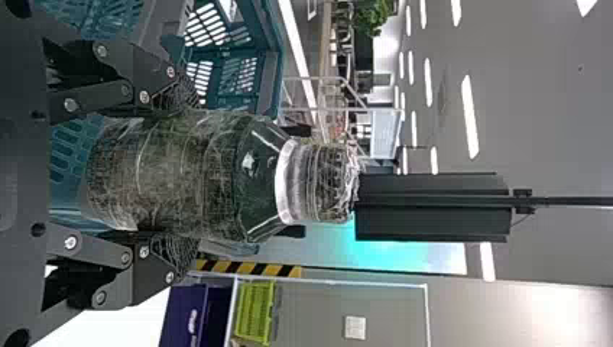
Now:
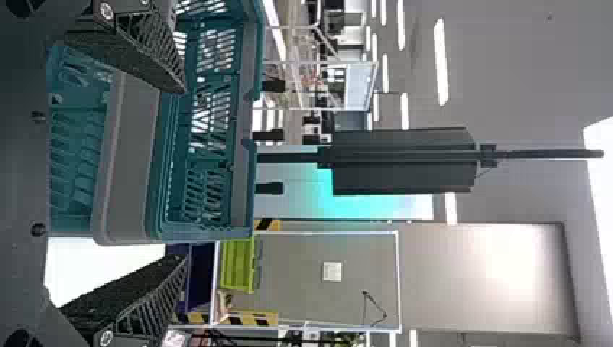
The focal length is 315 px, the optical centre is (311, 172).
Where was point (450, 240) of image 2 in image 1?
[488, 299]
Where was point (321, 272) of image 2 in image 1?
[343, 328]
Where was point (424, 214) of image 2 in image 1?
[457, 268]
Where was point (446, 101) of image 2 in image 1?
[476, 154]
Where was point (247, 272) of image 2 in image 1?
[264, 321]
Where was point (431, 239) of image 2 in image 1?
[467, 296]
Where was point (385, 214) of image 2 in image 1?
[413, 266]
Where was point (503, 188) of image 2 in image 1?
[546, 245]
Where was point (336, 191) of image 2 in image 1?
[360, 236]
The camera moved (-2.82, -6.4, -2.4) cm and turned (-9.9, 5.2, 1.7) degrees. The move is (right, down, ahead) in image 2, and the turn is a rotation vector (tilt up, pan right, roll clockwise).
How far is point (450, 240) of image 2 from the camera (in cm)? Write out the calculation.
Same point in image 1: (488, 299)
Lens distortion: small
Without the rotation = (488, 299) rotated by (9.9, -5.2, -1.7) degrees = (447, 231)
Shift in y = 231 - 240 = -9 px, too small to triangulate
Depth ≈ 212.1 cm
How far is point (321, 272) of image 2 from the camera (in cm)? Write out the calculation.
Same point in image 1: (343, 328)
Lens distortion: small
Without the rotation = (343, 328) rotated by (9.9, -5.2, -1.7) degrees = (317, 264)
Shift in y = 264 - 272 = -8 px, too small to triangulate
Depth ≈ 215.3 cm
